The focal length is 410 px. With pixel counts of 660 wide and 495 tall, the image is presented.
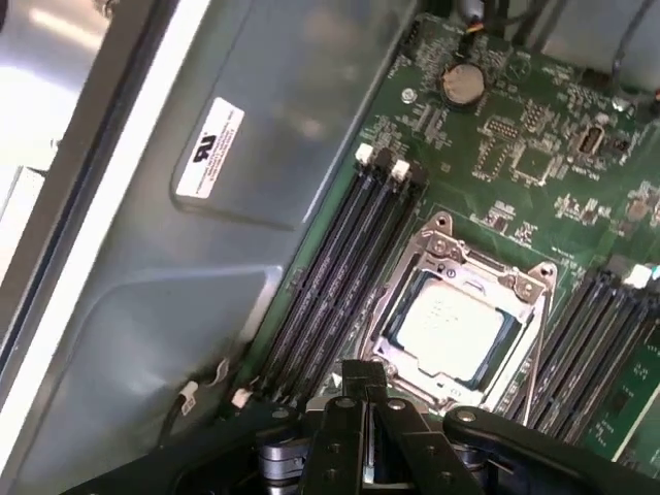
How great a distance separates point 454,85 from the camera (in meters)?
0.204

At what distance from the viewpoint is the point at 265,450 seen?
104 millimetres

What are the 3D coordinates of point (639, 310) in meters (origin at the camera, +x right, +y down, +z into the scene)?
(0.140, 0.027, 0.183)

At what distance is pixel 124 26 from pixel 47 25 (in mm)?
267

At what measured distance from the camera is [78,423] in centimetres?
13.2

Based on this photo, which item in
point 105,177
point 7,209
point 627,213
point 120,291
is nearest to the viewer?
point 105,177

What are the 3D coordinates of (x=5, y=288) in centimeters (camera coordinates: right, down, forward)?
(-7.0, 0.8, 8.7)

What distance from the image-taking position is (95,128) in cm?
8.2

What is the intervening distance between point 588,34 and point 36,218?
25.2cm

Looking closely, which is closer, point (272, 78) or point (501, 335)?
point (272, 78)

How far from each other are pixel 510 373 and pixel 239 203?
0.153m

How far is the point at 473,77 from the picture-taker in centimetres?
20.2

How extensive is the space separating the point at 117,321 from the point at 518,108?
0.656 ft

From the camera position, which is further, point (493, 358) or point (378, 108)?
point (378, 108)

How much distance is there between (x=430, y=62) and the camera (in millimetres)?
213

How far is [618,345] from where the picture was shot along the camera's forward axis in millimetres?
186

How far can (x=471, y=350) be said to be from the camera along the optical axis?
19.9cm

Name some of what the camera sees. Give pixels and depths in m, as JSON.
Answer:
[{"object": "cpu cover", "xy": [441, 245], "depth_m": 0.204}]
